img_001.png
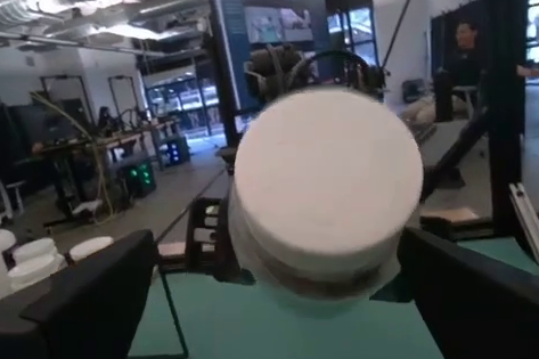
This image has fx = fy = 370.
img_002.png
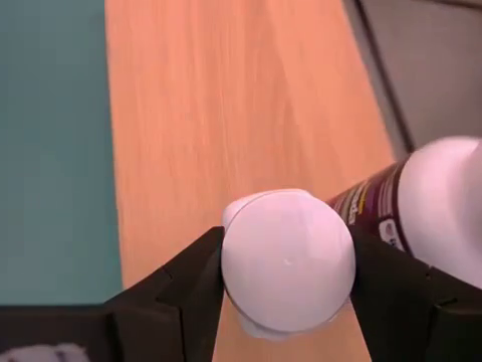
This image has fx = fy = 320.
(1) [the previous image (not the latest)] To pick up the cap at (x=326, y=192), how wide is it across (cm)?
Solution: 4.8 cm
